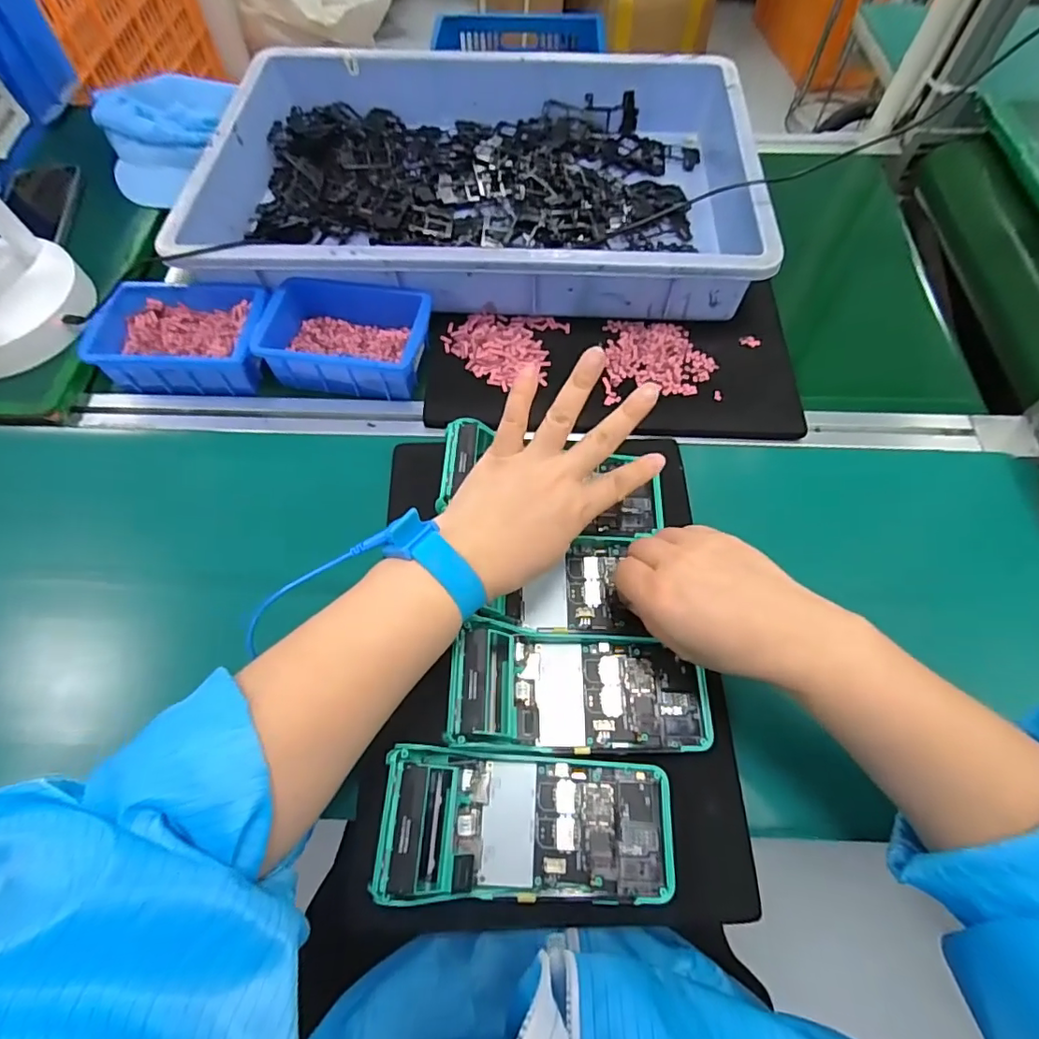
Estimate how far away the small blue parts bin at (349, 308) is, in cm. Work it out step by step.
Endpoints: (257, 325), (424, 348)
Physical size ≈ 16.0 cm
Size in pixels = √((424 − 257)² + (348 − 325)²) = 169 px
Focal length ≈ 550 px
Depth = focal length × physical size / size in pixels = 550 × 16.0 / 169 = 52.1 cm
